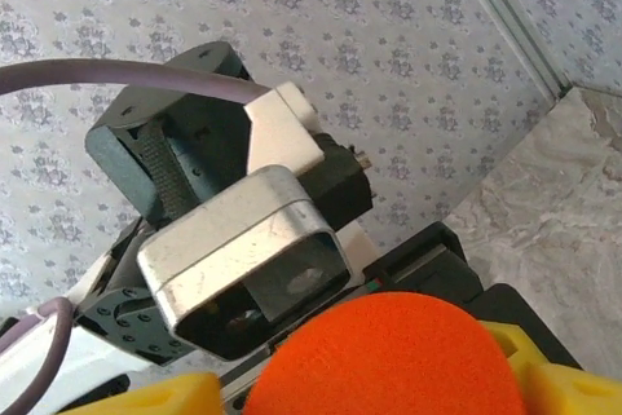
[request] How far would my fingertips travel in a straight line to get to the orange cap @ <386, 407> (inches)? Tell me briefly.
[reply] The orange cap @ <386, 407> lies roughly 0.4 in from the fingertips.
